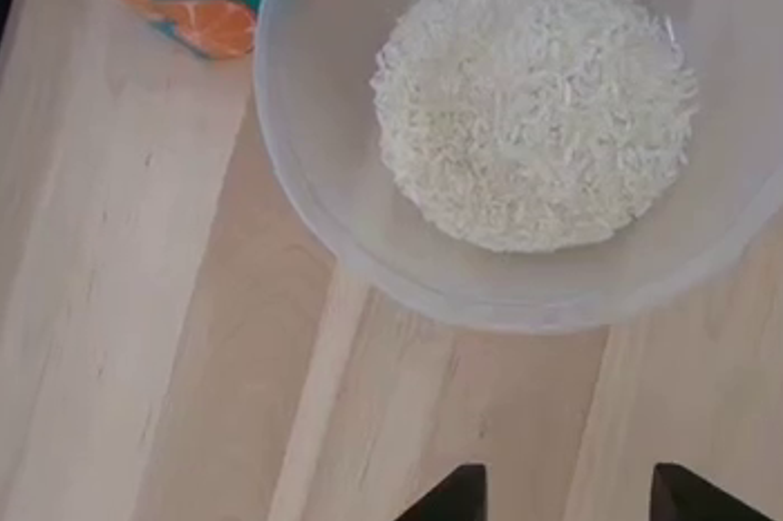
- Estimate how far the bowl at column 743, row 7 sits to the left or right of the gripper tips.
- My estimate is 2.4 in right.
- Is the bowl still farther away than 8 in along the line the tool tip is pointing?
- no
- Identify whether the end effector should move up or down in the wrist image to point at the bowl.
- Up, in its own frame.
